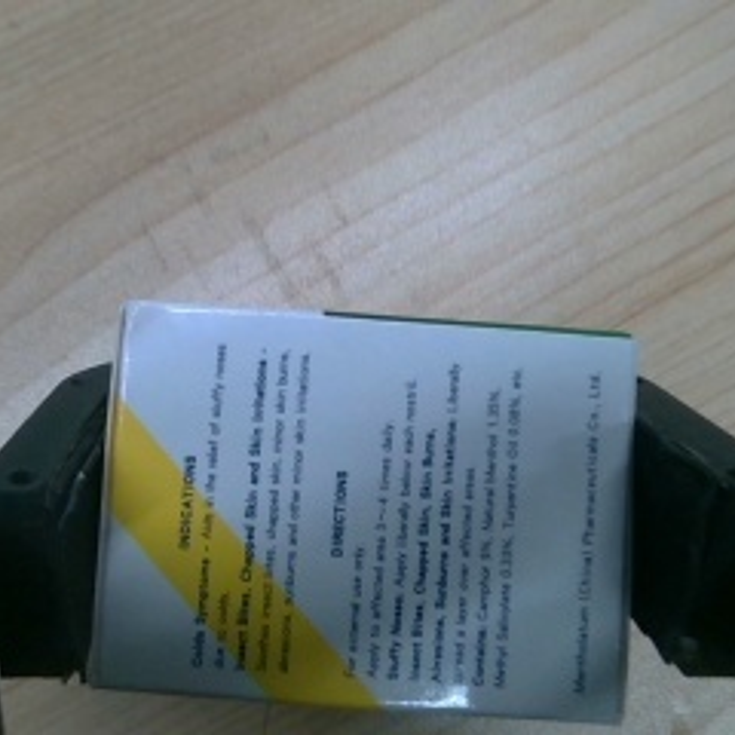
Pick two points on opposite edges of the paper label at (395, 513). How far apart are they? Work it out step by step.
True span ~ 6.2 cm
Edge pixels: (107, 493), (626, 530)
Apparent span = sqrt((626 - 107)**2 + (530 - 493)**2) = 520 px
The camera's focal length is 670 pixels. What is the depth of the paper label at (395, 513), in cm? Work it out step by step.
Depth = focal length * true span / apparent span = 670 * 6.2 / 520 = 8.0 cm
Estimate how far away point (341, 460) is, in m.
0.08
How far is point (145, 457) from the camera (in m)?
0.08
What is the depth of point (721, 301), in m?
0.13
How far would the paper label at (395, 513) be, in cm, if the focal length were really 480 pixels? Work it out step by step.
Depth = focal length * true span / apparent span = 480 * 6.2 / 520 = 5.7 cm
